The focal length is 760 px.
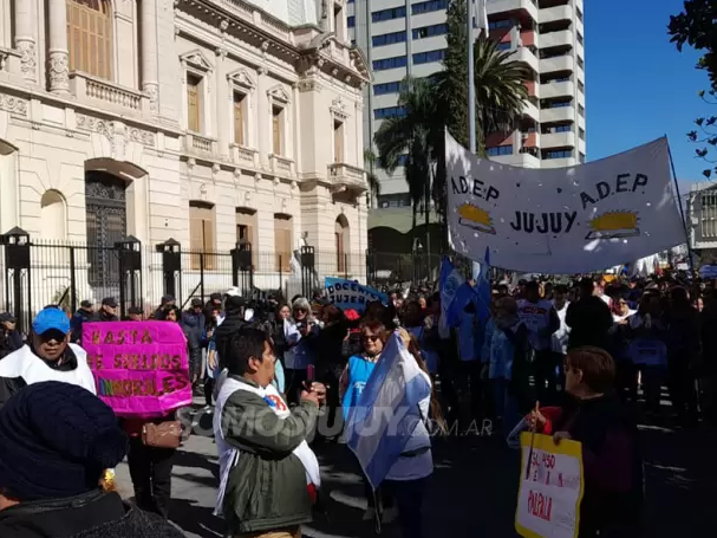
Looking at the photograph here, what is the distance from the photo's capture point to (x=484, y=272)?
9.05m

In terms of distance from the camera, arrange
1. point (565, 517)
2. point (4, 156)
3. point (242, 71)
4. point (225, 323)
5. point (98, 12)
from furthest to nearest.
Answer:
point (242, 71), point (98, 12), point (4, 156), point (225, 323), point (565, 517)

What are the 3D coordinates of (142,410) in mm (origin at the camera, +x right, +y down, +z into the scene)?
(-1575, 1033, 5480)

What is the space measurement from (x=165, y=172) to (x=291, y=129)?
10424 millimetres

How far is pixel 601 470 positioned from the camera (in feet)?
11.0

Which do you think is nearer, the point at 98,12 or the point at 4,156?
the point at 4,156

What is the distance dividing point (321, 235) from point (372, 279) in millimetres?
8499

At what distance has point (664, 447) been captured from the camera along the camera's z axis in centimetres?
858

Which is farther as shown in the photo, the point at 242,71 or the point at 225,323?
the point at 242,71

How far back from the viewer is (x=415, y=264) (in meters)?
32.7

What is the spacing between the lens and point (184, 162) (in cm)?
2717

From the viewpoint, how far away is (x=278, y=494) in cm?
357

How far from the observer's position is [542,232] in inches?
357

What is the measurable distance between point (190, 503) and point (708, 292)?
6988 millimetres

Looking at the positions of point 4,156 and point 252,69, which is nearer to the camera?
point 4,156

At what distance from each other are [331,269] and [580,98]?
50610mm

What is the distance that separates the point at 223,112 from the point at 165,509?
25.5 metres

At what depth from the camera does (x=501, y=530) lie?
585 cm

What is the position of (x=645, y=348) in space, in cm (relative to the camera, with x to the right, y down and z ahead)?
(382, 106, 1033)

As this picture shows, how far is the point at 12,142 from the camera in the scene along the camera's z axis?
18637 millimetres

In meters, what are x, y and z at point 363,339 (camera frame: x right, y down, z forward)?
(0.03, 0.50, 5.37)

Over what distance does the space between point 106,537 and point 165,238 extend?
940 inches

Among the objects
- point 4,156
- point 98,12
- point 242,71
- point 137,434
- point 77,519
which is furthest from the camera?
point 242,71
